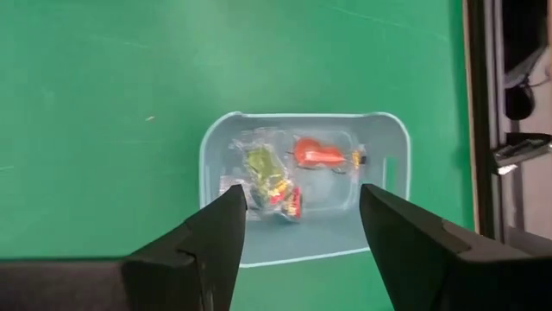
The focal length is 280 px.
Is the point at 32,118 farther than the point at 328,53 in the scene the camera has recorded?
No

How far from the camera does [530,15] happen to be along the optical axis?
0.668m

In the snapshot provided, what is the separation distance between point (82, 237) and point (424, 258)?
0.783 ft

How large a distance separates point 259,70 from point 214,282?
0.649ft

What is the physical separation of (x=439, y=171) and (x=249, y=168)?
20.8 centimetres

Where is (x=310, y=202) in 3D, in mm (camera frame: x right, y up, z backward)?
(33, -44, -256)

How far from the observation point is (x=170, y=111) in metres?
0.222

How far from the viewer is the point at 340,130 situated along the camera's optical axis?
25.1 cm

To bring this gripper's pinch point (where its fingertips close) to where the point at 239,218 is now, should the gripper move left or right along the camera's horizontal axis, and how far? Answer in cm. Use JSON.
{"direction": "left", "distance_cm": 2.2}

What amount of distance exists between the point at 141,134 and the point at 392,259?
20.0cm

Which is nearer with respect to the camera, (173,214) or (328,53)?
(173,214)

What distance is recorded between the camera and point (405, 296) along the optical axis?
76 millimetres

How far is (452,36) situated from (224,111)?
0.807ft

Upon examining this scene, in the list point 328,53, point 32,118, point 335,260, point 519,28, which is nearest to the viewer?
point 32,118

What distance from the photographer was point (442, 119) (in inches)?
11.45

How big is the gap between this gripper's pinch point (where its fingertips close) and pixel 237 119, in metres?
0.101

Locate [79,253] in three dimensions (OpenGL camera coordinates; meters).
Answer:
(-0.150, -0.076, -0.214)

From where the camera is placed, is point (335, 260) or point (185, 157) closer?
point (185, 157)

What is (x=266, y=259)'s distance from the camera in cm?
19.2

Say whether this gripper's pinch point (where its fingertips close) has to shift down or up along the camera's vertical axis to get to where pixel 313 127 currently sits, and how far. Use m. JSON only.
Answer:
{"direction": "up", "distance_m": 0.042}

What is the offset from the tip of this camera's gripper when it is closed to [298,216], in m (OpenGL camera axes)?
(0.011, -0.036, -0.138)

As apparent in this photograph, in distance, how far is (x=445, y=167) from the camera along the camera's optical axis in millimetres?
297

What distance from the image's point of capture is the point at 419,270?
0.069m

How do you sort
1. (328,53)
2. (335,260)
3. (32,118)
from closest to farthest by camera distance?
(32,118) < (328,53) < (335,260)

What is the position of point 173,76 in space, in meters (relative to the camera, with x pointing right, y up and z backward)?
(-0.079, 0.062, -0.220)

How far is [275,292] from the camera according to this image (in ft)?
0.852

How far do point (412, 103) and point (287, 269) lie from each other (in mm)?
205
